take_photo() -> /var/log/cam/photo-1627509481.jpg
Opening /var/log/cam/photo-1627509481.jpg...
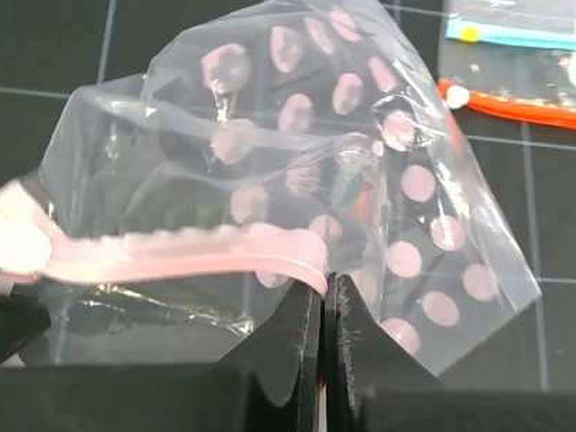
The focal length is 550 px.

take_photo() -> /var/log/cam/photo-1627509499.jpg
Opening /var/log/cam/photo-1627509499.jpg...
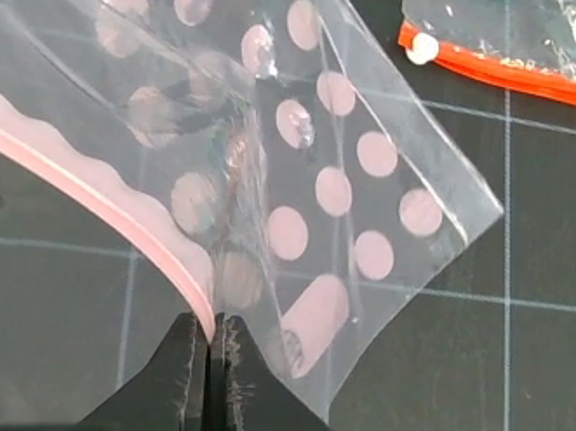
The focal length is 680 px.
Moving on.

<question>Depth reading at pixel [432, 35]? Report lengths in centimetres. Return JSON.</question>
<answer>{"value_cm": 40.4}</answer>
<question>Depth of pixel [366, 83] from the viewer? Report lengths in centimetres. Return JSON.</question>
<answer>{"value_cm": 37.8}</answer>
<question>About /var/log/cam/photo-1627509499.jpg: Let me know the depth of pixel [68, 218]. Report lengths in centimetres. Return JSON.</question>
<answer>{"value_cm": 31.8}</answer>
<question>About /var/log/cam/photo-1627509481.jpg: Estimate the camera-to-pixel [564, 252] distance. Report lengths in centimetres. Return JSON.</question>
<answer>{"value_cm": 39.4}</answer>
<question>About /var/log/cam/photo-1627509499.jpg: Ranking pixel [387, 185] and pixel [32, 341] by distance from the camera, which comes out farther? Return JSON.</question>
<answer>{"value": "pixel [387, 185]"}</answer>
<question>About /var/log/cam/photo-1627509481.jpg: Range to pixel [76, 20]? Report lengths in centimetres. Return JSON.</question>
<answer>{"value_cm": 40.1}</answer>
